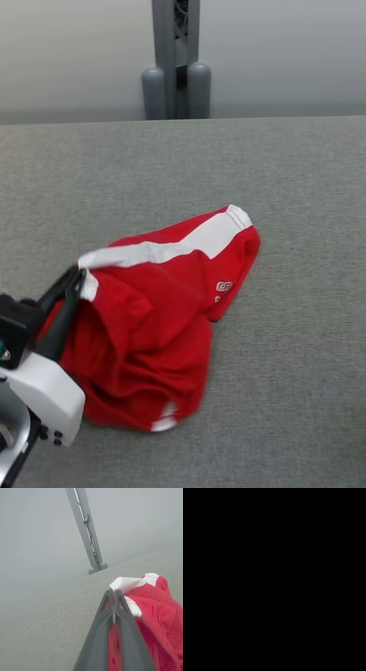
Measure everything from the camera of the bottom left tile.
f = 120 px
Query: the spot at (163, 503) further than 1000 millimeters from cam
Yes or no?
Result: No
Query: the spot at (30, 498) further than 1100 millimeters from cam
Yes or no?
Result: No
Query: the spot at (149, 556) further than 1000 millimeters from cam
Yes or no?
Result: No
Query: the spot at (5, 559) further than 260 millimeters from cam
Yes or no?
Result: Yes
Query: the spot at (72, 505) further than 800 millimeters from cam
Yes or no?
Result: No
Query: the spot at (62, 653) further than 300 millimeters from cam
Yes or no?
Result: No
